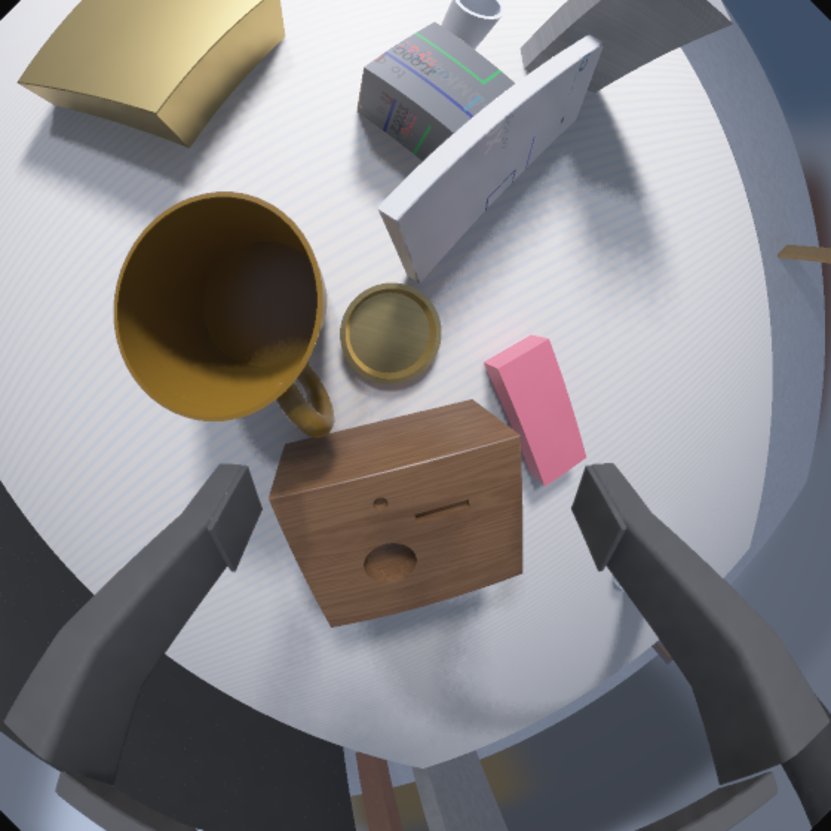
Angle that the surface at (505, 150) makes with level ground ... 65°
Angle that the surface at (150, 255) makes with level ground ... 89°
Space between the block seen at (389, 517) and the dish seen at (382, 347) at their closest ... 2.3cm
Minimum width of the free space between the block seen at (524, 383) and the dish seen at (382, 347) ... 3.4cm
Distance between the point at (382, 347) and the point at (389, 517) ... 9.6cm
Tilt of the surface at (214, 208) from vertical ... 0°
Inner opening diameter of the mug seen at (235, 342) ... 7.2cm
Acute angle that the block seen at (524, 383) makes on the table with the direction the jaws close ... 62°
